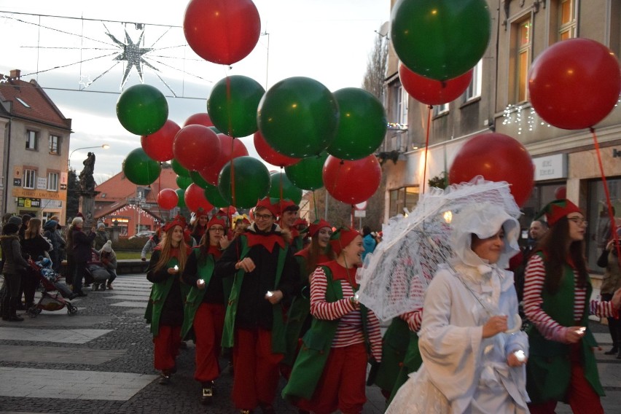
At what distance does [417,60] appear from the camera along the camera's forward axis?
5.55 m

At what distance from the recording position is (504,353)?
347cm

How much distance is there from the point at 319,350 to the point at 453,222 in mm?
2056

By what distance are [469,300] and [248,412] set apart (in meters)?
3.29

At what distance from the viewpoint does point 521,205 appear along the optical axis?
5734 millimetres

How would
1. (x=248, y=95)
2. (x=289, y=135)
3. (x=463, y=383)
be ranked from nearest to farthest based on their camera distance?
1. (x=463, y=383)
2. (x=289, y=135)
3. (x=248, y=95)

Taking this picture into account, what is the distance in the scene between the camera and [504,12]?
58.4 ft

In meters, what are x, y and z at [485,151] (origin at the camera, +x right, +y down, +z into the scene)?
(1.36, -0.43, 5.54)

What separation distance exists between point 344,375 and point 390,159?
69.6ft

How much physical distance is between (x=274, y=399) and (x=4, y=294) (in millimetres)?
7068

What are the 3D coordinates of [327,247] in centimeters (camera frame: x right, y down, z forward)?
(14, 32, 566)

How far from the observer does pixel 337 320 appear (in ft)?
17.7

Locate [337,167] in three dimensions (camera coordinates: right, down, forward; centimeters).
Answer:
(29, -44, 791)

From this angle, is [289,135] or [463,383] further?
[289,135]

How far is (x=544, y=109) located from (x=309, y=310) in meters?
2.64

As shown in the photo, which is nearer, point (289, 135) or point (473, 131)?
point (289, 135)

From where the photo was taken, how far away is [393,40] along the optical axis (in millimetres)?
5656

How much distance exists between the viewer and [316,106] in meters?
6.12

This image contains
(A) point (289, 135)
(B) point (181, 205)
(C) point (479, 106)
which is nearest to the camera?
(A) point (289, 135)

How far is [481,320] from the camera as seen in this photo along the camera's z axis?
3482mm

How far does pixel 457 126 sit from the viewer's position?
68.0 ft

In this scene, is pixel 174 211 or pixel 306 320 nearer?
pixel 306 320

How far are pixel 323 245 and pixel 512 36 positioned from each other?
41.9 ft
